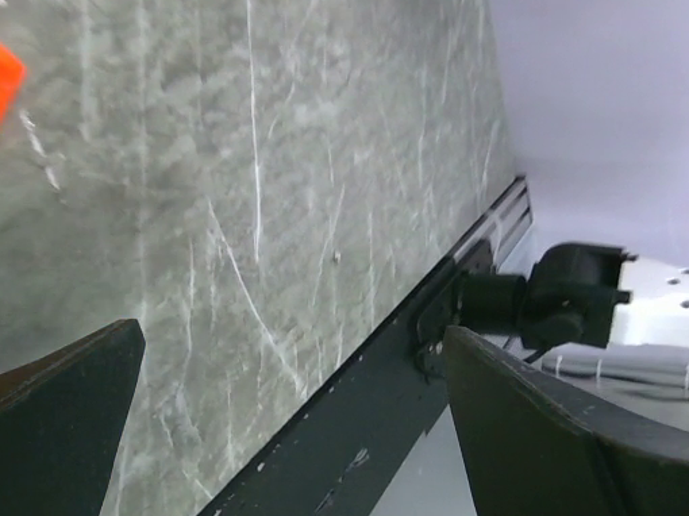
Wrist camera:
Prompt: How much farther from the viewer is the desk at column 219, row 147 than the surface at column 26, row 430, in cm?
Response: Roughly 20.4 cm.

Prompt: In this picture, how far from the camera is the surface at column 385, row 253, in cm?
Response: Roughly 43.8 cm.

Prompt: How far off is the surface at column 538, row 165 from whoever took this picture, in cm?
Response: Roughly 74.1 cm.

Prompt: Estimate the camera's range to the surface at column 11, row 138. Give it in cm.
Response: Roughly 19.9 cm.

Prompt: Is the gap between the camera and the surface at column 320, row 297 smaller than 50 cm?
Response: Yes.

Prompt: The surface at column 620, row 393 is how far from the camera, in cm?
Response: Roughly 75.9 cm.

Prompt: What depth does the camera see the surface at column 289, row 149 at, in cm?
Response: Roughly 34.0 cm.

